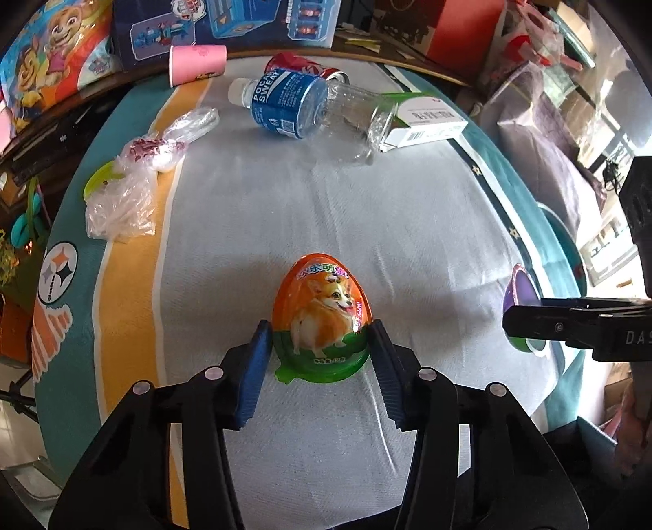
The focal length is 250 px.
> Which lies at the greater depth: the spot at column 495, row 350 or the spot at column 347, row 293?
spot at column 495, row 350
> Distance between the spot at column 252, row 372 and the spot at column 523, row 328 please
In cm, please.
14.5
> Of the two, the spot at column 357, row 401 and the spot at column 252, row 372, which one is farther back?
spot at column 357, row 401
> How much distance separates the camera from the spot at column 182, row 338 in cm?
12.5
> Which is farther away in this picture, the spot at column 228, row 76 or the spot at column 523, row 328?
spot at column 228, row 76
> What's the straight distance from the spot at column 228, row 76 over to the spot at column 182, row 338 in cm?
36.9
